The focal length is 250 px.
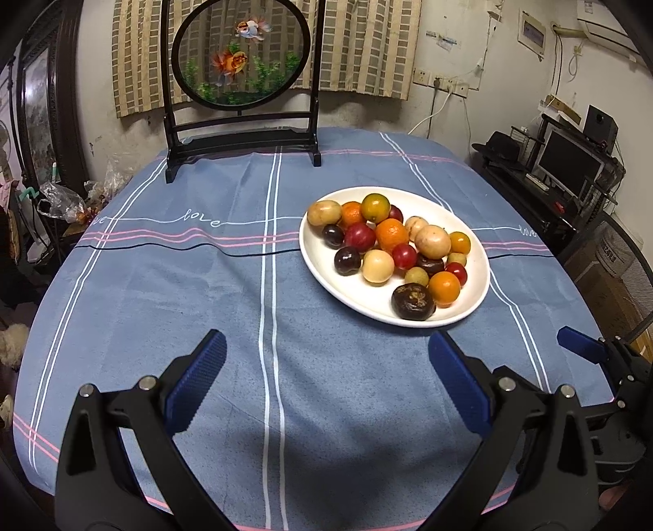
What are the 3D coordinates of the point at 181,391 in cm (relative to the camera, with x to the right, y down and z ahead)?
(-4.9, 4.5, 6.6)

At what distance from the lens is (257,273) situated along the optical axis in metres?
0.296

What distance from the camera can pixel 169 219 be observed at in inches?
13.93

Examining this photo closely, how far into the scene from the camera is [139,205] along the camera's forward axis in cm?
37.8

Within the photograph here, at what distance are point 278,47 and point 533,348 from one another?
688 mm

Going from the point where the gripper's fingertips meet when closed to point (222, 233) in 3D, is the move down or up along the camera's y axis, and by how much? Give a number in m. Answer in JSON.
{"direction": "up", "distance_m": 0.073}

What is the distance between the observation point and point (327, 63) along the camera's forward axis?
82.1 centimetres

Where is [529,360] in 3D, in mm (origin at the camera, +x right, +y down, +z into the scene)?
(248, 123, 212)

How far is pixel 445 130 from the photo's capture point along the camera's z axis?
3.718ft

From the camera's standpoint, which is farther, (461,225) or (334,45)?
(334,45)

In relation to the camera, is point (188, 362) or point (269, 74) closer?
point (188, 362)

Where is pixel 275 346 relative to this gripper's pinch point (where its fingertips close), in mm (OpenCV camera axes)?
(-47, 45, 89)

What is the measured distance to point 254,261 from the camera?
0.309m

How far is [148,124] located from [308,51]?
3.464ft

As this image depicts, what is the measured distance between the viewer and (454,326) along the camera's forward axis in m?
0.249

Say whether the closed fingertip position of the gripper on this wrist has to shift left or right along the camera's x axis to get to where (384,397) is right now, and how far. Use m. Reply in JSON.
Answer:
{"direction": "right", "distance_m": 0.052}

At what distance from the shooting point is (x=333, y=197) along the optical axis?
1.204ft

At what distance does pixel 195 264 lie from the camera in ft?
0.922

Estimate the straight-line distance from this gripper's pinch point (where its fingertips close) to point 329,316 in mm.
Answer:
129

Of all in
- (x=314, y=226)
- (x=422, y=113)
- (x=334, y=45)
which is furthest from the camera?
(x=422, y=113)

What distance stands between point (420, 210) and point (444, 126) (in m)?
1.094

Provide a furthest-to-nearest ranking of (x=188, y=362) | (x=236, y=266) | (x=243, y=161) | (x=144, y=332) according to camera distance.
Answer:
1. (x=243, y=161)
2. (x=236, y=266)
3. (x=144, y=332)
4. (x=188, y=362)

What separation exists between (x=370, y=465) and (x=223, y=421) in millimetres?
127

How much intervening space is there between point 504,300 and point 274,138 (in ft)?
1.828

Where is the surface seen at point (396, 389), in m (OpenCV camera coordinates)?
(0.064, 0.119, 0.201)

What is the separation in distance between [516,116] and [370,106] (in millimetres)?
961

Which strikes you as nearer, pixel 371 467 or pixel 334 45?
pixel 371 467
